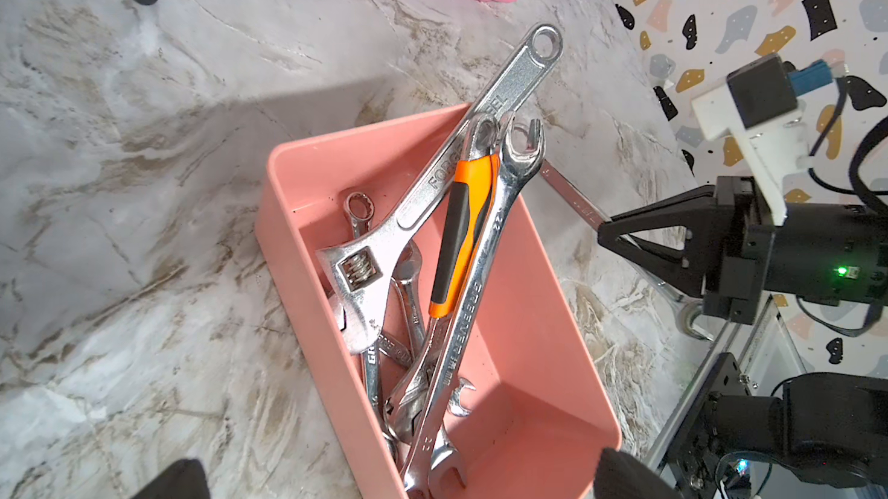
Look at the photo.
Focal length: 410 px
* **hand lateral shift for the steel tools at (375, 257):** left 1.8 cm
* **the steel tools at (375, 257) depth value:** 25.1 cm
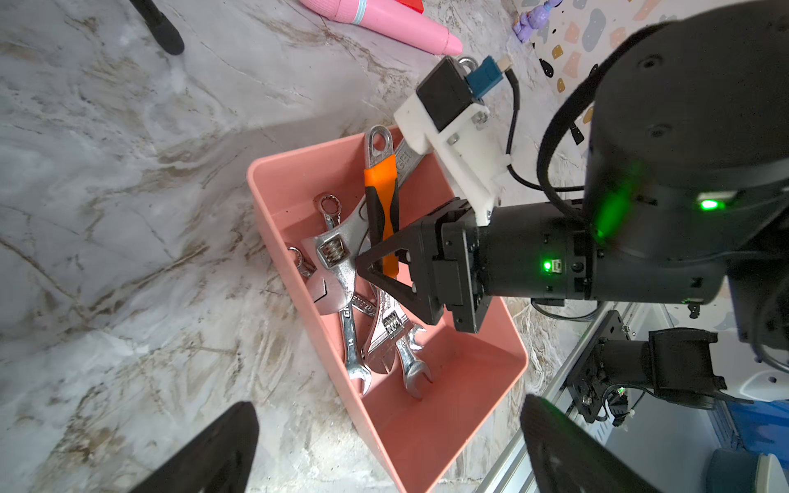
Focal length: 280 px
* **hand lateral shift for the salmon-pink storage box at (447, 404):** right 5.1 cm
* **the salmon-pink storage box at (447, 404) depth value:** 24.9 cm
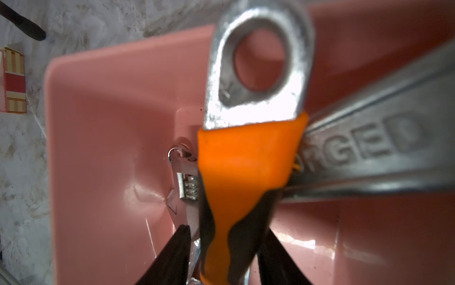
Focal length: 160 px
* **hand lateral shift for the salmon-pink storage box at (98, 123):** left 7.2 cm
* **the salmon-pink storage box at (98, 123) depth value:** 9.0 cm
